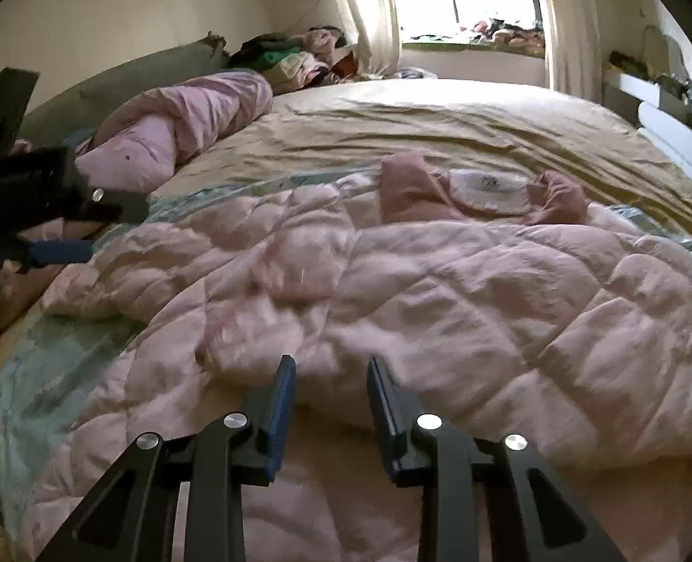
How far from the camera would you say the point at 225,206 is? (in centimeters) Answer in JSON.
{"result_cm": 33.4}
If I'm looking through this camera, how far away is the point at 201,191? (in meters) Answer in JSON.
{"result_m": 0.515}
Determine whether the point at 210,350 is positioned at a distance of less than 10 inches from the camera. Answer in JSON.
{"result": true}
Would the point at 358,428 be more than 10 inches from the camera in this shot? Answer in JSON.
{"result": false}
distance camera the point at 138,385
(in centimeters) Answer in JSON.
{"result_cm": 17.5}
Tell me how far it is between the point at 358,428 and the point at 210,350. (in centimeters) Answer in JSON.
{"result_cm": 10.0}
